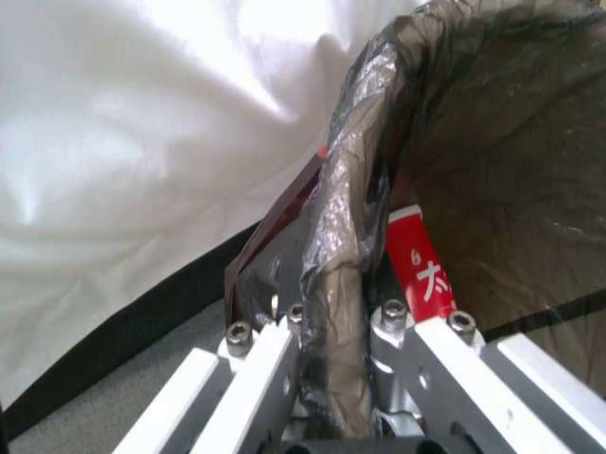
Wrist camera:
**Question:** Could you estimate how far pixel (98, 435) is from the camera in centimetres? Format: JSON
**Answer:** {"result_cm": 31.6}

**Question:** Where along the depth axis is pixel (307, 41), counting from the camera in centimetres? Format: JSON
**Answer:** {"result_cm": 19.4}

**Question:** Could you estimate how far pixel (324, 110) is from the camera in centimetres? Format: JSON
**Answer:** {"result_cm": 22.8}

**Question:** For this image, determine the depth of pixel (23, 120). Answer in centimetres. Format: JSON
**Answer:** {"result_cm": 14.5}

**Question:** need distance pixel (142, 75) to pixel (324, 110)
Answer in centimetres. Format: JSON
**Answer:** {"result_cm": 12.1}

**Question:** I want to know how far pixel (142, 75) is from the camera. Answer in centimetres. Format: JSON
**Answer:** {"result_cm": 16.1}

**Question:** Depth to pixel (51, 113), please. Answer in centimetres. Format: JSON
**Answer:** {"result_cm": 14.9}

